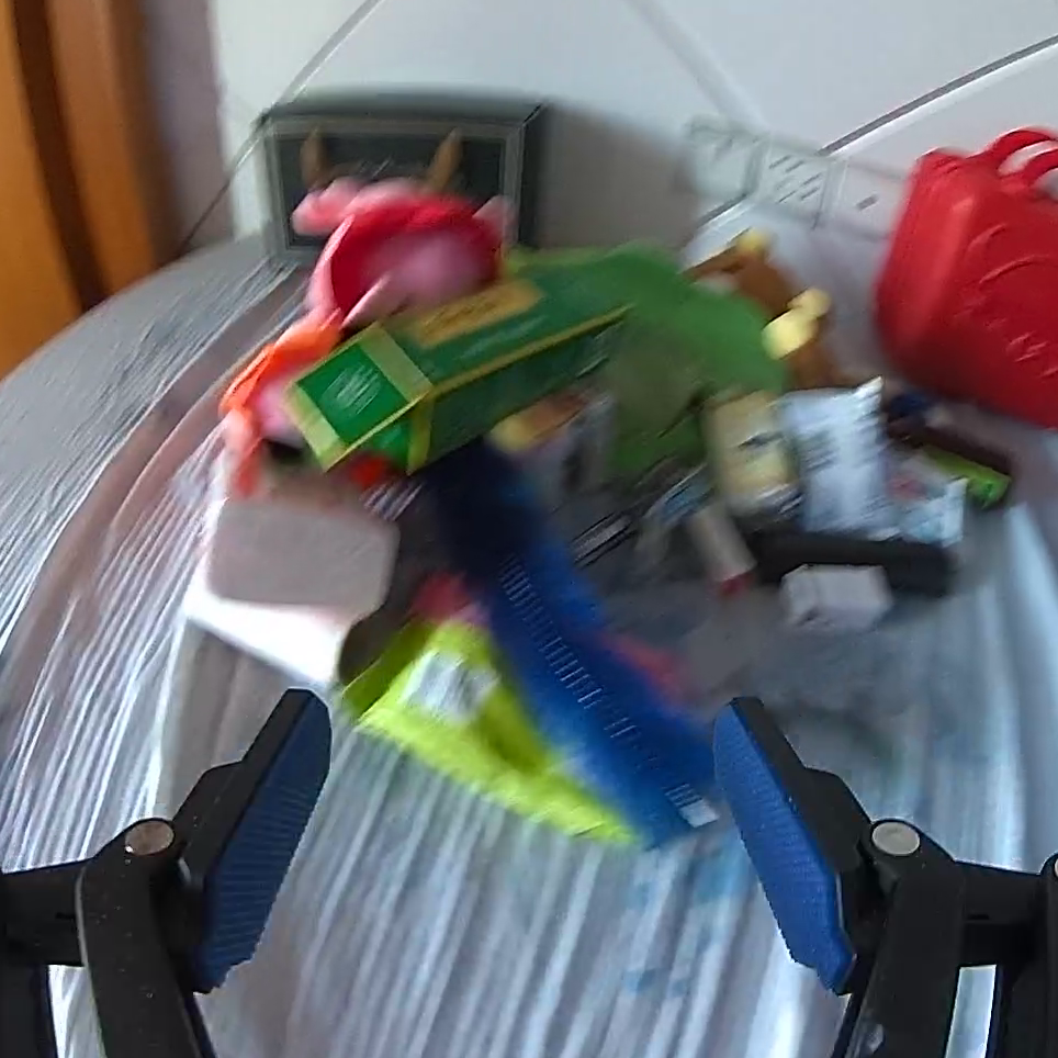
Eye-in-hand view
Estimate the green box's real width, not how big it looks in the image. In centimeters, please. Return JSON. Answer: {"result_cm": 7.0}
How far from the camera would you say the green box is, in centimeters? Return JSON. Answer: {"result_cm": 31.3}
